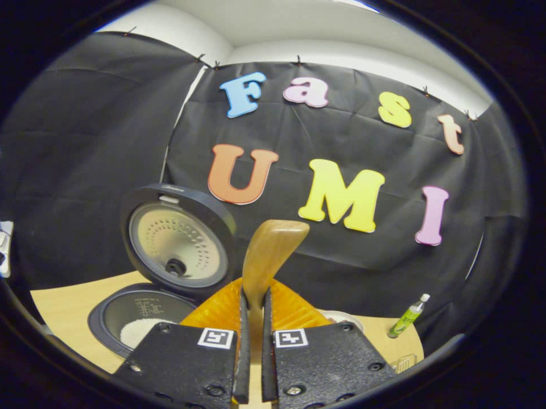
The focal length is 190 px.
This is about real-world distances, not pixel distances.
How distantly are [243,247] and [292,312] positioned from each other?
73.7 centimetres

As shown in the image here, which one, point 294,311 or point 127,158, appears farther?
point 127,158

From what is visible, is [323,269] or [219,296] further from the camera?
[323,269]

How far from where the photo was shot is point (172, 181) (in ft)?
2.527

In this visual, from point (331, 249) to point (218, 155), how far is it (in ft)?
2.295

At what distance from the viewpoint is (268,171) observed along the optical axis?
790mm

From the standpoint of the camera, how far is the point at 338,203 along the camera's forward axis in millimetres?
782

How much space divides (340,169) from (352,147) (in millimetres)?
144

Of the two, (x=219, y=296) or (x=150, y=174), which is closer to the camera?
(x=219, y=296)

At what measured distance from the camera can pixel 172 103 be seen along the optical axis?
721 mm

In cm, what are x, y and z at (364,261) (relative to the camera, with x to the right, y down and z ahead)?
(42.6, 28.6, 71.9)

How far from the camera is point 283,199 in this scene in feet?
2.604

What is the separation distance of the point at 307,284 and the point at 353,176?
60.1 cm

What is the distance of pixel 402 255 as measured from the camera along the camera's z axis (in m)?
0.665

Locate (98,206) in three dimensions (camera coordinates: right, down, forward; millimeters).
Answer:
(-959, 6, 652)

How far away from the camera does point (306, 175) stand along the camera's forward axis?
79.2 centimetres

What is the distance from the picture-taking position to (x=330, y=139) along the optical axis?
0.783m

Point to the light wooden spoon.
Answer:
(268, 259)
